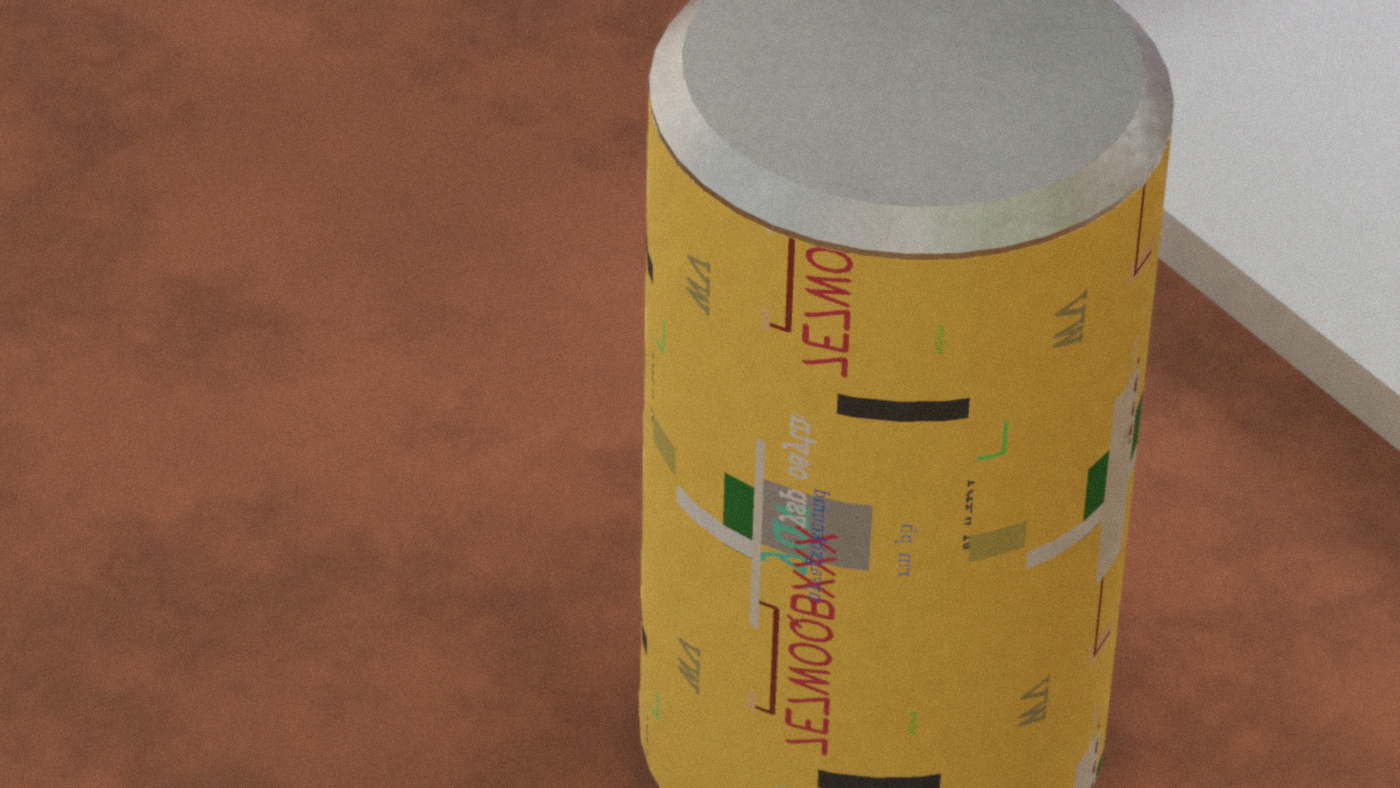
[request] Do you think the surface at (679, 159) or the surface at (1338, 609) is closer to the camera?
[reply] the surface at (679, 159)
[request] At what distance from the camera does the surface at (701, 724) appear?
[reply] 61.7 cm
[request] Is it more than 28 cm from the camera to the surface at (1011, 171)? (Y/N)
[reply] Y
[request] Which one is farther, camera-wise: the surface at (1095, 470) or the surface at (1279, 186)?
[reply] the surface at (1279, 186)
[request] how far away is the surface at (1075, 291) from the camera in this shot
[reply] 56.1 cm
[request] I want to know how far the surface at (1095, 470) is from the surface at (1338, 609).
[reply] 9.9 cm
